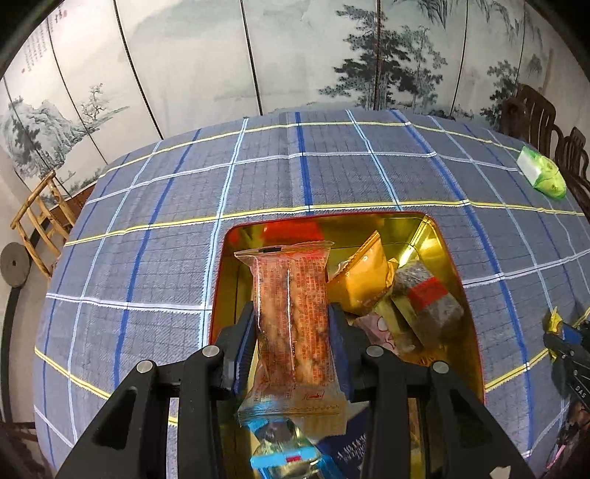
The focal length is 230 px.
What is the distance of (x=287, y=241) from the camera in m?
0.20

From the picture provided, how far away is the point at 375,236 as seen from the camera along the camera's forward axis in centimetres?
15.4

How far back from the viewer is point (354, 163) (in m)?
0.29

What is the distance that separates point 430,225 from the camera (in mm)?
163

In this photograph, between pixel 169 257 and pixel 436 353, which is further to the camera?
pixel 169 257

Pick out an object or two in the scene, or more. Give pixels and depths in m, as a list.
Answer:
- red label (428, 299): 0.134 m
- orange foil packet (363, 276): 0.156 m

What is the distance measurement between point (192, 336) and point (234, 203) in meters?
0.16

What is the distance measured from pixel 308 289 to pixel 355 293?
0.05 metres

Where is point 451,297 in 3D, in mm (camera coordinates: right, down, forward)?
(112, 33, 130)

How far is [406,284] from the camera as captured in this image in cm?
15.0

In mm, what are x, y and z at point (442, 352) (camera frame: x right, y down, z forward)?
(116, 80, 137)

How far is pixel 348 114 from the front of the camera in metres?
0.38

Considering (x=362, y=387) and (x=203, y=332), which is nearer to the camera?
(x=362, y=387)

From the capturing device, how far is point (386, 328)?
0.14m

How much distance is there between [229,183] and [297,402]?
264 mm

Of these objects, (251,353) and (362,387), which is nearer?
(362,387)

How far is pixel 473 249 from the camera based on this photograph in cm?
19.8

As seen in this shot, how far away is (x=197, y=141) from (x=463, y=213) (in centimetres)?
45.9
